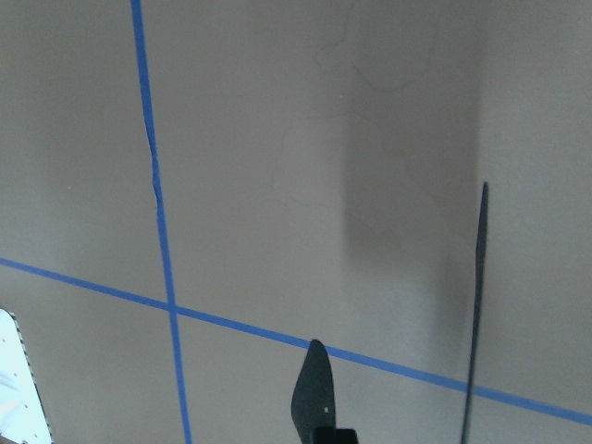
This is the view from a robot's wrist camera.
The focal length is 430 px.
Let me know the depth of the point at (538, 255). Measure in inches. It's roughly 12.0 inches from the lens.
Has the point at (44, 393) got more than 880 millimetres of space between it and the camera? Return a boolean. False
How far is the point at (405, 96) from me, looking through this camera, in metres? The depth is 0.297 metres.
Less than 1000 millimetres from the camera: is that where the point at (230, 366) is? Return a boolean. True
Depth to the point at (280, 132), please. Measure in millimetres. Maybe 341 millimetres.
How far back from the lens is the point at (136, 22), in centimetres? The camera is 35.0 centimetres from the point at (136, 22).
